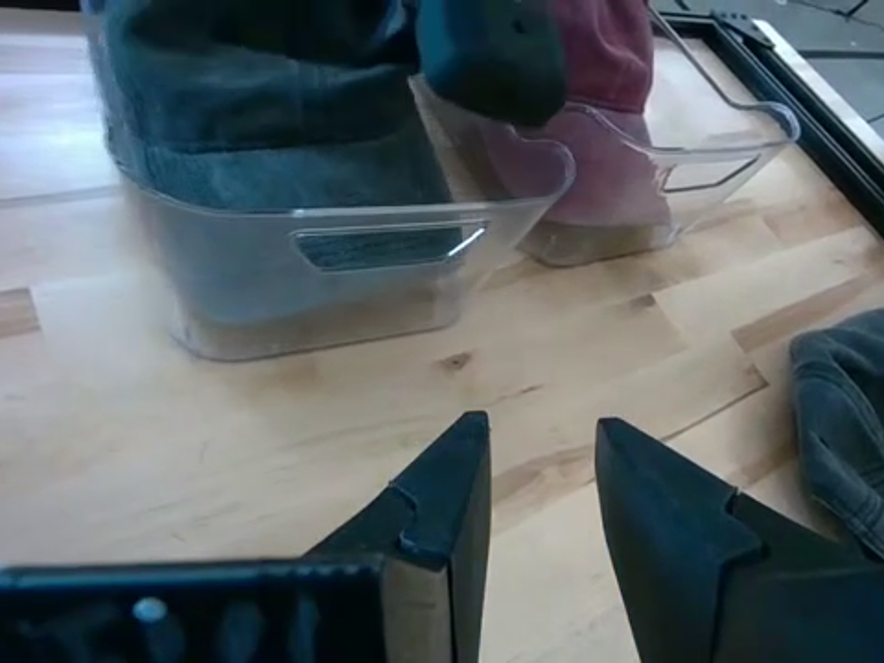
### How far does the grey cap at (253, 102) lie from the point of view of this shot (m)?
0.271 meters

### Side offset from my fingertips to the maroon cap at (612, 74) (m)?
right by 0.057 meters

### Align with the grey cap at (253, 102): left or right?
left

### Would a 0.5 meters advance of the TCP along its approach vector fall short of the maroon cap at (612, 74)? Write 1 for yes and 0 for no.
0

### In the wrist camera, up or down from the end effector centerline, how far is the maroon cap at (612, 74) (m)?
up by 0.082 meters

